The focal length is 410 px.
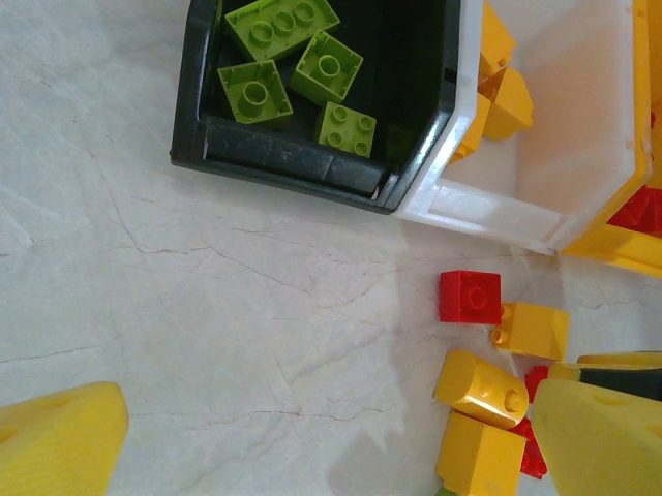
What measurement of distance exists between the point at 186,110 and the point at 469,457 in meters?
0.233

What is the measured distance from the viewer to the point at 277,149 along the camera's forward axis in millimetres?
196

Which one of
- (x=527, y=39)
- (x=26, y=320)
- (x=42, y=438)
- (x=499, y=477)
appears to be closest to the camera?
(x=42, y=438)

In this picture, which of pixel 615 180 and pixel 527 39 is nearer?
pixel 615 180

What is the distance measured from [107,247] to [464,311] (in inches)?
7.88

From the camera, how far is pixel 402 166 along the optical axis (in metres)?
0.207

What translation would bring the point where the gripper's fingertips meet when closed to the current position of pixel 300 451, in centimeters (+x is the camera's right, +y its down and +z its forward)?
(-1.4, 7.5, 12.8)

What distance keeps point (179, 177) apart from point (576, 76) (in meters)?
0.259

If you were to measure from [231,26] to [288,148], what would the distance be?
0.084 m

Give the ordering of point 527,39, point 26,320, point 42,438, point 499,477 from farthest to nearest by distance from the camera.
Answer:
point 527,39 > point 499,477 > point 26,320 > point 42,438

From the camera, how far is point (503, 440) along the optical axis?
0.228 meters

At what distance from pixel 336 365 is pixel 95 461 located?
16.3 centimetres

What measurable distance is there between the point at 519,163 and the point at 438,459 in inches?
8.34

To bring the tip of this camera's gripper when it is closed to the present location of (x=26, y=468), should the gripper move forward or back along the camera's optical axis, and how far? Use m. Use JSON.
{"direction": "back", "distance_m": 0.029}

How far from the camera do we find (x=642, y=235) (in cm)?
26.9

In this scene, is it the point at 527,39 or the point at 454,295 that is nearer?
the point at 454,295

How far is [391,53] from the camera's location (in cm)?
24.6

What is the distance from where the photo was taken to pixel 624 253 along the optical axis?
10.81 inches

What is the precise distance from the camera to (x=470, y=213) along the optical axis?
0.234 meters

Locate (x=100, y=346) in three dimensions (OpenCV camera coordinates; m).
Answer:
(-0.109, 0.047, 0.195)

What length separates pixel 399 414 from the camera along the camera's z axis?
0.797 ft

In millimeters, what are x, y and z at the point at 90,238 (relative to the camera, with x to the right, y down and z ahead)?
(-116, -6, 200)

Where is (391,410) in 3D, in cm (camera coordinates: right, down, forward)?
(4.0, 9.6, 24.2)

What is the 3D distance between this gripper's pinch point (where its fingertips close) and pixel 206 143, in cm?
13.8

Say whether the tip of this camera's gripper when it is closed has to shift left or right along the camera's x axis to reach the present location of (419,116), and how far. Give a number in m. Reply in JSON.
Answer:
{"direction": "right", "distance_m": 0.046}

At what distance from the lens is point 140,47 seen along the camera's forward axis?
0.724 ft

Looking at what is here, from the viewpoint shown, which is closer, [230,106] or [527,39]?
[230,106]
